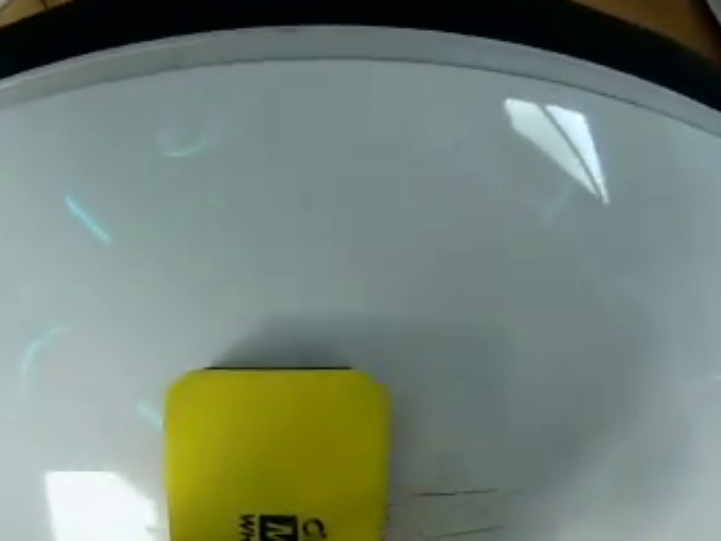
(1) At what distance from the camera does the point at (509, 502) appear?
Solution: The point at (509, 502) appears at a camera distance of 11.9 cm.
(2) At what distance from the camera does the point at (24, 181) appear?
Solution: The point at (24, 181) appears at a camera distance of 12.2 cm.
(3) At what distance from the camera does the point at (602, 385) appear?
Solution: The point at (602, 385) appears at a camera distance of 13.0 cm.
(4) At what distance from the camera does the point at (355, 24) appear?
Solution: The point at (355, 24) appears at a camera distance of 14.8 cm.
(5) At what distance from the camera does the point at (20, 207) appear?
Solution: The point at (20, 207) appears at a camera distance of 12.0 cm.
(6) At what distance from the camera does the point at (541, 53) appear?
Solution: The point at (541, 53) appears at a camera distance of 15.5 cm.
